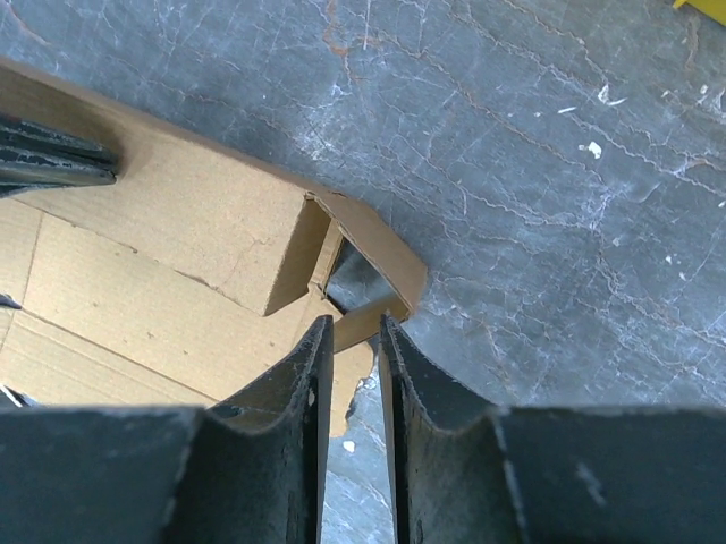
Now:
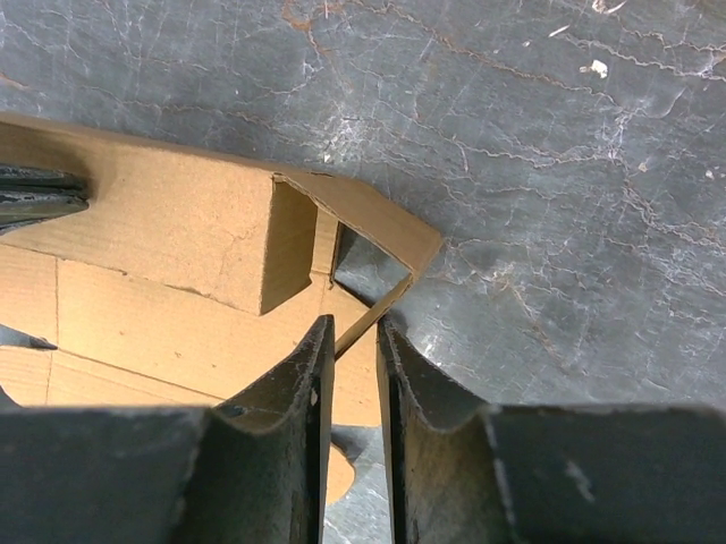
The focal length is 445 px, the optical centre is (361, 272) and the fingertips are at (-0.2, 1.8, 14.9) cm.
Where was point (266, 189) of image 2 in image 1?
[296, 204]
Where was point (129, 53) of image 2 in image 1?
[164, 36]
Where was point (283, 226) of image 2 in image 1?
[301, 238]
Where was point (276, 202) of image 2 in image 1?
[302, 217]
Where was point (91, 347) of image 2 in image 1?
[59, 313]
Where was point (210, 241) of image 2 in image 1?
[230, 239]
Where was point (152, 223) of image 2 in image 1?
[176, 211]
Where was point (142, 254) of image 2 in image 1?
[158, 237]
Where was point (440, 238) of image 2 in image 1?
[429, 270]
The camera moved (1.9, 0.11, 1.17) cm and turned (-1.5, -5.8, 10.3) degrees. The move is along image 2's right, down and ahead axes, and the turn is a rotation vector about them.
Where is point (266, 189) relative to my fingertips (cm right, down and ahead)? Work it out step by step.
Match in image 1: (296, 204)
Lens distortion: small
Corrected for the turn = (296, 204) rotated by (1.5, 5.8, -10.3) degrees = (329, 202)
Disparity in x = 329 − 266 = 63 px
Pixels from centre = 329 − 361 = -32 px
Depth = (focal length × move right − pixels from centre × move ahead) ÷ disparity = (445 × 1.9 − (-32) × 1.17) ÷ 63 = (845.5 − (-37.44)) ÷ 63 = 882.94 ÷ 63 = 14.0 cm
Right of the camera = (x − centre x) × depth ÷ focal length = (266 − 361) × 14.0 ÷ 445 = -3.0 cm
Down from the camera = (y − centre y) × depth ÷ focal length = (189 − 272) × 14.0 ÷ 445 = -2.6 cm
From the fingertips = (right, down, depth) − fingertips = (-3.0, -2.6, 14.0) − (-0.2, 1.8, 14.9) = (-2.8, -4.4, -0.9) cm
If I closed now, would that point be between the fingertips? no
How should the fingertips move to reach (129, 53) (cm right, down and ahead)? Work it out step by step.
Match in image 1: (164, 36)
Lens distortion: small
Corrected for the turn = (164, 36) rotated by (1.5, 5.8, -10.3) degrees = (175, 66)
Disparity in x = 175 − 129 = 46 px
Pixels from centre = 175 − 361 = -186 px
Depth = (focal length × move right − pixels from centre × move ahead) ÷ disparity = (445 × 1.9 − (-186) × 1.17) ÷ 46 = (845.5 − (-217.62)) ÷ 46 = 1063.12 ÷ 46 = 23.1 cm
Right of the camera ≈ -12.2 cm
Down from the camera ≈ -11.6 cm
From the fingertips = (right, down, depth) − fingertips = (-12.2, -11.6, 23.1) − (-0.2, 1.8, 14.9) = (-12.0, -13.4, 8.2) cm
If I closed now, would that point be between the fingertips? no
